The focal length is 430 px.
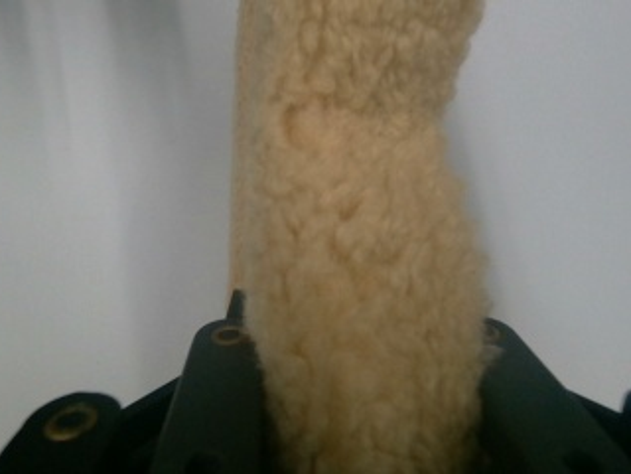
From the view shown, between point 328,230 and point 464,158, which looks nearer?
point 328,230

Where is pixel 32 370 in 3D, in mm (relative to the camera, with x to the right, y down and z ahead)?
(-133, 63, 193)

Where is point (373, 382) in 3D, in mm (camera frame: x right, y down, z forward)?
(8, 21, 63)

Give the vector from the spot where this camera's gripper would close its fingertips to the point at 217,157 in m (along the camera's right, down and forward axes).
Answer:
(-0.052, -0.046, 0.099)

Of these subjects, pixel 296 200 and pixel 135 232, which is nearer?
pixel 296 200

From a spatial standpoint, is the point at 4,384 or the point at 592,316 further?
the point at 592,316

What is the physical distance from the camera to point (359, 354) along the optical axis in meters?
0.06

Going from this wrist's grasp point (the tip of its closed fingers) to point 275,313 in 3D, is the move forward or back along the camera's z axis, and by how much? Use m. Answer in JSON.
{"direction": "back", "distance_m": 0.043}

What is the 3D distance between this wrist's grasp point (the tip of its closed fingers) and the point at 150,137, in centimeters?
14.0

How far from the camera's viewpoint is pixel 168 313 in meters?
0.20

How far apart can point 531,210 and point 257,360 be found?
0.20 m

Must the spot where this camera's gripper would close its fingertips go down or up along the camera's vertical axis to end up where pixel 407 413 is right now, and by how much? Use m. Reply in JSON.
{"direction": "down", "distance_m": 0.019}

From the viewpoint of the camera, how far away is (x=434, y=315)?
2.67 inches

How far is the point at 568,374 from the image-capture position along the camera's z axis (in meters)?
0.22

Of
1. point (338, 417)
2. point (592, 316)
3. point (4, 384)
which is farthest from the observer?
point (592, 316)

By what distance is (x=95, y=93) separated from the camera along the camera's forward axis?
0.21m

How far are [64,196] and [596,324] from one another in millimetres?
274

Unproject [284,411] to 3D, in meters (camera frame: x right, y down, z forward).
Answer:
(-0.005, 0.027, 0.065)

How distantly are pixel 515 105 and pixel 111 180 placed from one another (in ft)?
0.69

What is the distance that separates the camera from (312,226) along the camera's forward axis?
0.07 m

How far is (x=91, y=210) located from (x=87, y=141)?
0.114ft

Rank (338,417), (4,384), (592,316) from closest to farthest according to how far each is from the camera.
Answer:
(338,417) → (4,384) → (592,316)

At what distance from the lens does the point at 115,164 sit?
20.6 cm

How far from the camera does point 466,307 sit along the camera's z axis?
7.1 centimetres

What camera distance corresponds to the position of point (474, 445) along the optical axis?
66 mm

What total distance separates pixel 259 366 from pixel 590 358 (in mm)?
217

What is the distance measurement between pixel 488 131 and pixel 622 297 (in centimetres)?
11.0
